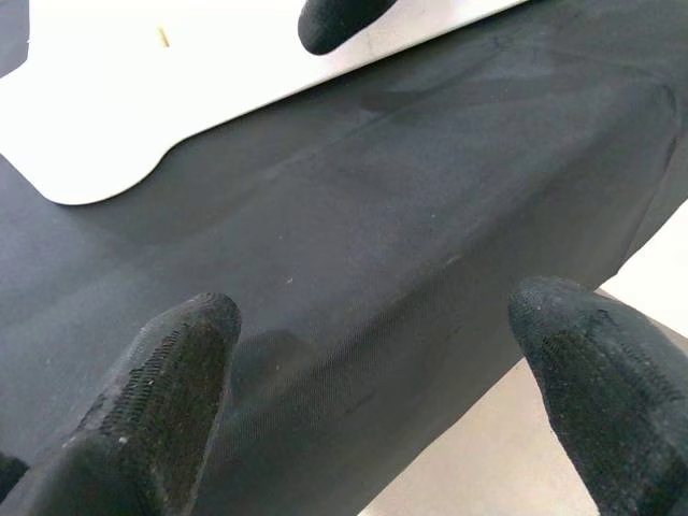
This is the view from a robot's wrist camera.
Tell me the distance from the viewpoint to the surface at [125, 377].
65 mm
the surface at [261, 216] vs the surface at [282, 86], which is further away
the surface at [282, 86]
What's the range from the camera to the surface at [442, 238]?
155 mm
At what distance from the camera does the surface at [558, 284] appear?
93 mm
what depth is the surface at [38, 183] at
185 mm
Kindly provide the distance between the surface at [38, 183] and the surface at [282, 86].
113 mm
